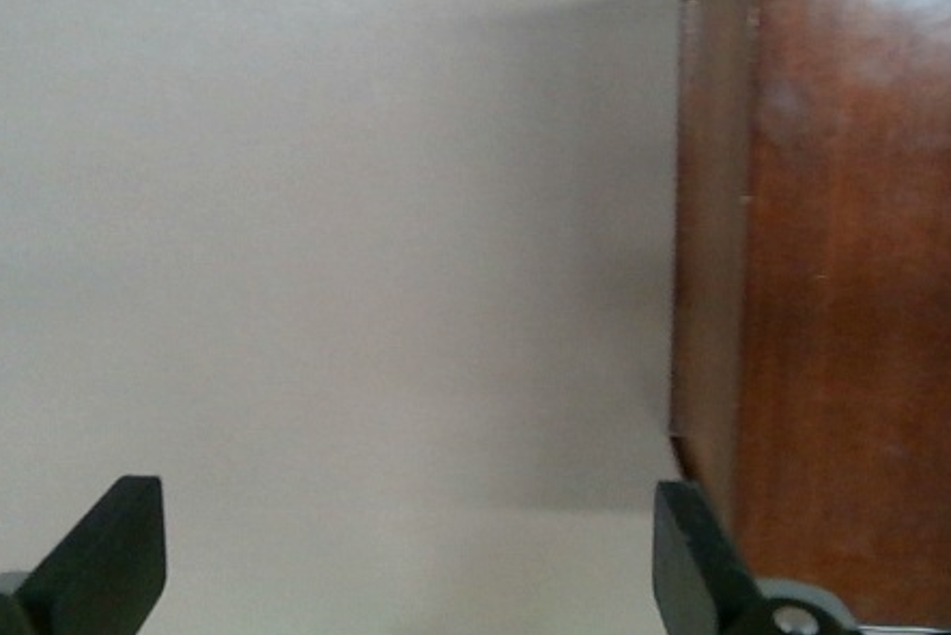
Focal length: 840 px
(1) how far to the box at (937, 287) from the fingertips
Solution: Approx. 33 cm.
